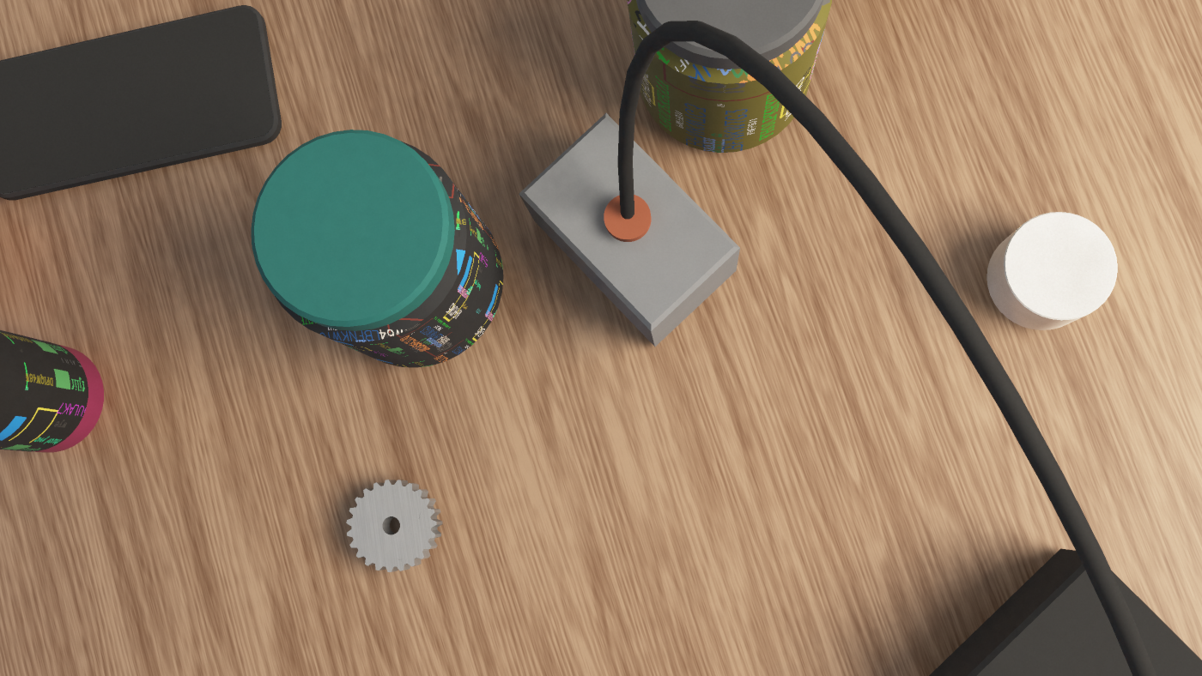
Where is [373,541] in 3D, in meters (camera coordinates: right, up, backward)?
(-0.105, -0.094, -0.534)

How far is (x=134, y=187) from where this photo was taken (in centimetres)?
58.2

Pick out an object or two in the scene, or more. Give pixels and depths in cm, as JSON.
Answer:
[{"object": "cylinder", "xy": [1052, 271], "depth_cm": 50.8}, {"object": "gear", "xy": [379, 531], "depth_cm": 53.4}]

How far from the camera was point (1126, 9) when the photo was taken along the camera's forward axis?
21.78 inches

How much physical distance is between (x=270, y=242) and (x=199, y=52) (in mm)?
183

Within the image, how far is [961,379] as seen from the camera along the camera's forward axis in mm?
535

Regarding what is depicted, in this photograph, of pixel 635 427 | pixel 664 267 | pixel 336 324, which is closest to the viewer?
pixel 336 324

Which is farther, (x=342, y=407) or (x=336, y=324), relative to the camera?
(x=342, y=407)

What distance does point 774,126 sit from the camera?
53.6 cm

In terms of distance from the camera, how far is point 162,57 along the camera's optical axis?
581 millimetres

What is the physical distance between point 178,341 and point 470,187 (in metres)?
0.16

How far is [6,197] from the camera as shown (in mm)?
579

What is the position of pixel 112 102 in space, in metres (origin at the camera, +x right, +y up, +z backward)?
(-0.245, 0.118, -0.580)

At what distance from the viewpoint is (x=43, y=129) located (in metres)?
0.58

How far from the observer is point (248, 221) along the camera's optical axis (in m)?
0.57

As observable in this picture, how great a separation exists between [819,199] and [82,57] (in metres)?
0.38

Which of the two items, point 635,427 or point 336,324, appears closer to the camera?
point 336,324

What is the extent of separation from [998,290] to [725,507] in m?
0.16
